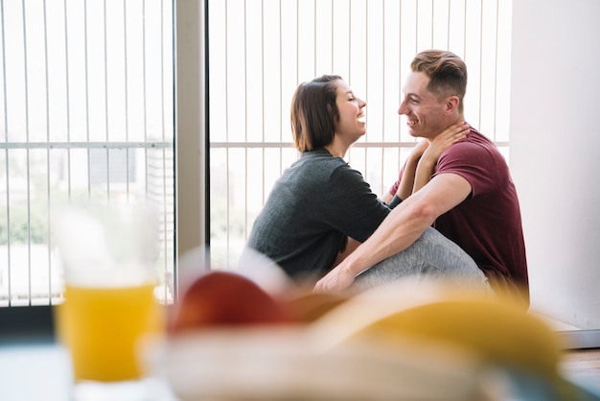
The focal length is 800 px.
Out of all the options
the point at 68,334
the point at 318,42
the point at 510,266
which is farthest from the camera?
the point at 318,42

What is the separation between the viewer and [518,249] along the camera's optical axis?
237 cm

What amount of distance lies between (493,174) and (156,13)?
5.35ft

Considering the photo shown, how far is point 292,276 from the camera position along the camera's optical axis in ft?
7.71

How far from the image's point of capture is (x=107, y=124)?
335 cm

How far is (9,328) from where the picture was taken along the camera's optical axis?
304cm

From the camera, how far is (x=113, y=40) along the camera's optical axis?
3.27m

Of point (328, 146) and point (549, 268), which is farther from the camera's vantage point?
point (549, 268)

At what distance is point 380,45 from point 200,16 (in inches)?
61.4

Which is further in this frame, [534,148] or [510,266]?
[534,148]

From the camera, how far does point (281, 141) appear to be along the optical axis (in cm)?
385

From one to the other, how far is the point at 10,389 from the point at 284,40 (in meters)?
2.10

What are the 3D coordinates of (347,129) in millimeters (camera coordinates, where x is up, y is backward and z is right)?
(219, -2439, 146)

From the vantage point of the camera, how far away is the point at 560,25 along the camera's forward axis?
9.62 ft

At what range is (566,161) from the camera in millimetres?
2912

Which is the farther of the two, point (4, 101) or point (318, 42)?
point (318, 42)

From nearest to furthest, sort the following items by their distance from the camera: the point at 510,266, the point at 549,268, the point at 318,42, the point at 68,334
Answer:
the point at 68,334, the point at 510,266, the point at 549,268, the point at 318,42

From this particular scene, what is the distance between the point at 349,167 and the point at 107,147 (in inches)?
56.9

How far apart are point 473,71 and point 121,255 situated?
3763 millimetres

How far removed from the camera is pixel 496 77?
13.7 feet

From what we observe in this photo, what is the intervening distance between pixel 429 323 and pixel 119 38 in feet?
10.2

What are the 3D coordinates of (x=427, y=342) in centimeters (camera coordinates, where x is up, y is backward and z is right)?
(-6, -35, 6)

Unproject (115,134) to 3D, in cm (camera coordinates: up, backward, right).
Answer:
(28, -335, -78)
